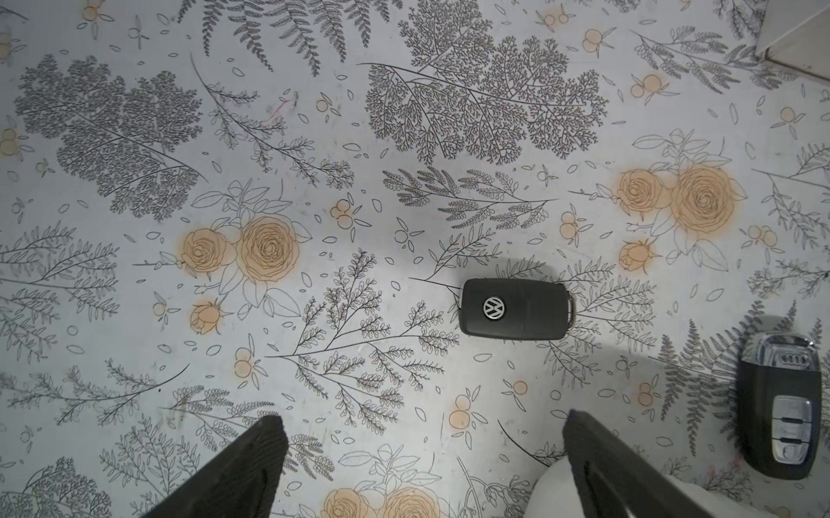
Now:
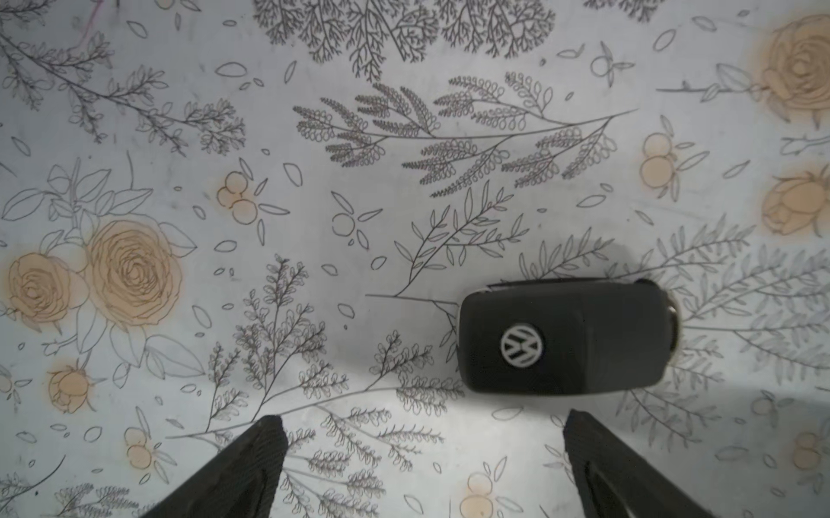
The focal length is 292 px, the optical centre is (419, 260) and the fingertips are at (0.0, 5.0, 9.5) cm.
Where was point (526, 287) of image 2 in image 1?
[498, 278]
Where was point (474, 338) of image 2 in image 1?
[470, 301]
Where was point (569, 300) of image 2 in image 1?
[519, 285]
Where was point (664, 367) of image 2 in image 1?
[568, 332]
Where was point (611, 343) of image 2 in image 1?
[539, 311]
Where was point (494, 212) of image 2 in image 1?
[484, 240]
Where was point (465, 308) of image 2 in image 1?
[466, 285]
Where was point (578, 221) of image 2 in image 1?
[527, 250]
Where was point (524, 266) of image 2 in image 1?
[498, 271]
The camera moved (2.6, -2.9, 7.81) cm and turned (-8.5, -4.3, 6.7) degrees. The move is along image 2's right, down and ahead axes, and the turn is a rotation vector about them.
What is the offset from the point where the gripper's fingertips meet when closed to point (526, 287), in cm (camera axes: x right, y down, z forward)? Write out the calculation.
Match in image 1: (498, 278)
Lens distortion: small
Without the rotation = (498, 278) rotated by (8.5, 4.3, -6.7) degrees = (521, 224)
Shift in y = 224 - 287 = -63 px
Pixels from centre = 224 - 260 = -36 px
Depth = (focal length * move down - pixels from centre * move ahead) / shift = (292 * (-2.9) - (-36) * 7.81) / (-63) = (-846.8 - (-281.16)) / (-63) = -565.64 / (-63) = 9.0 cm
Right of the camera = (x - centre x) * depth / focal length = (526 - 419) * 9.0 / 292 = 3.3 cm
Down from the camera = (y - centre y) * depth / focal length = (287 - 260) * 9.0 / 292 = 0.8 cm
From the fingertips = (right, down, depth) - fingertips = (3.3, 0.8, 9.0) - (0.0, 5.0, 9.5) = (3.3, -4.2, -0.5) cm
If I closed now, would that point be between the fingertips? no
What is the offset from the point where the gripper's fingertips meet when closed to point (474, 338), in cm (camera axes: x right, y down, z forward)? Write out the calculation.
Match in image 1: (470, 301)
Lens distortion: small
Without the rotation = (470, 301) rotated by (8.5, 4.3, -6.7) degrees = (494, 250)
Shift in y = 250 - 338 = -88 px
Pixels from centre = 250 - 260 = -10 px
Depth = (focal length * move down - pixels from centre * move ahead) / shift = (292 * (-2.9) - (-10) * 7.81) / (-88) = (-846.8 - (-78.1)) / (-88) = -768.7 / (-88) = 8.7 cm
Right of the camera = (x - centre x) * depth / focal length = (474 - 419) * 8.7 / 292 = 1.6 cm
Down from the camera = (y - centre y) * depth / focal length = (338 - 260) * 8.7 / 292 = 2.3 cm
From the fingertips = (right, down, depth) - fingertips = (1.6, 2.3, 8.7) - (0.0, 5.0, 9.5) = (1.6, -2.7, -0.8) cm
If I closed now, would that point be between the fingertips? no
